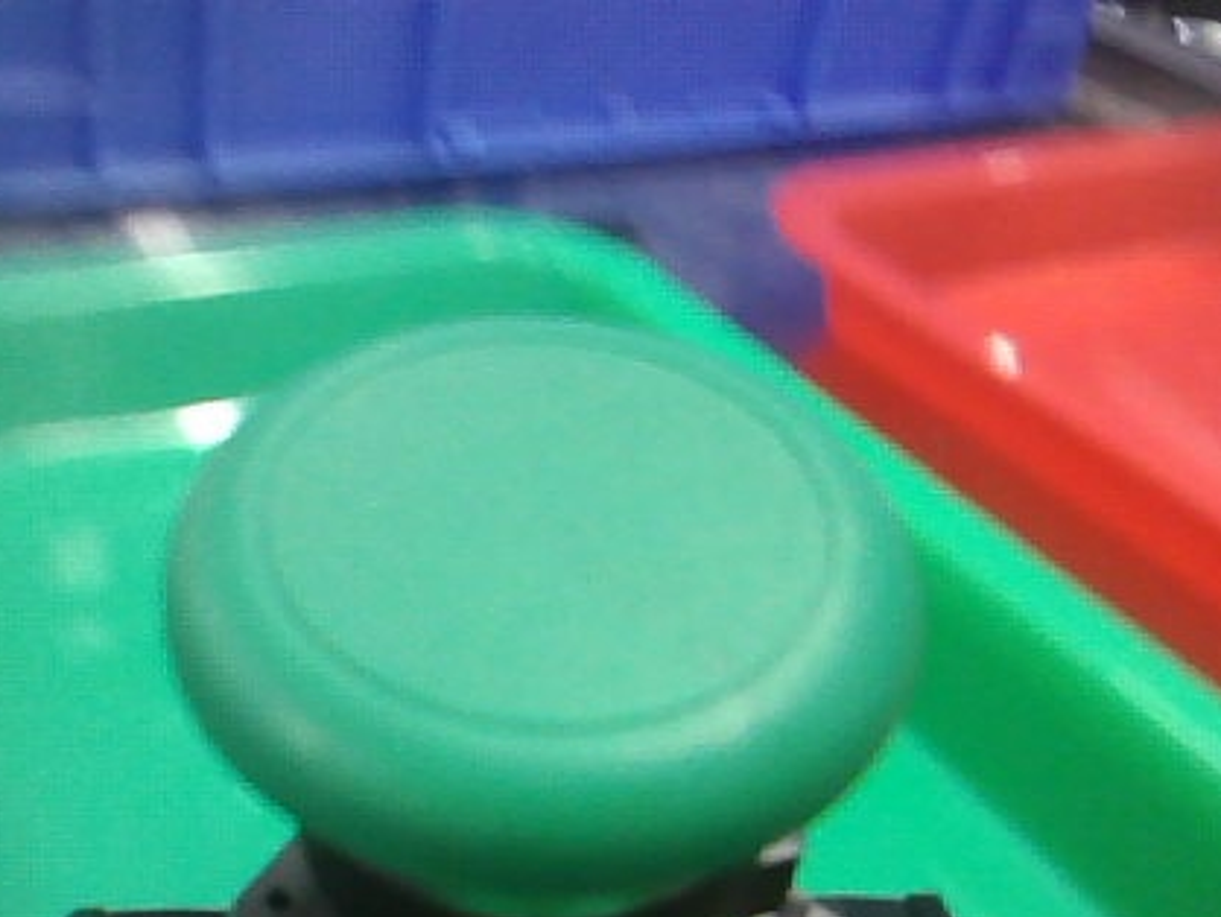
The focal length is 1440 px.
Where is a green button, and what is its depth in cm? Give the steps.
Location: (544, 600)
Edge pixels: (225, 751), (860, 468)
Size in the image = sqrt((860 - 225)^2 + (751 - 468)^2) = 695 px
True size ≈ 3.9 cm
Depth = focal length * true size / size in the image = 1440 * 3.9 / 695 = 8.1 cm
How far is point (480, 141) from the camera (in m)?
0.411
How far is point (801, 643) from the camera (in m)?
0.074
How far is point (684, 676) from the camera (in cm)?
7.2
